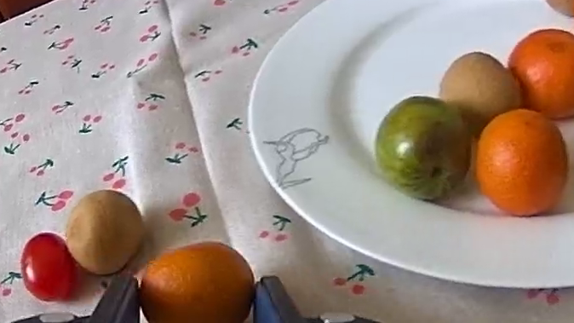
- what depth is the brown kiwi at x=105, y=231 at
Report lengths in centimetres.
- 20.3 centimetres
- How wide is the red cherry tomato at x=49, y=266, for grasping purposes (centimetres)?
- 1.9 centimetres
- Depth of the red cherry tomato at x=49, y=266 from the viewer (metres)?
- 0.205 metres
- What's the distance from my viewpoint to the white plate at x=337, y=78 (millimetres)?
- 245 millimetres
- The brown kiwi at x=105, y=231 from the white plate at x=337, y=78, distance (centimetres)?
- 10.9 centimetres
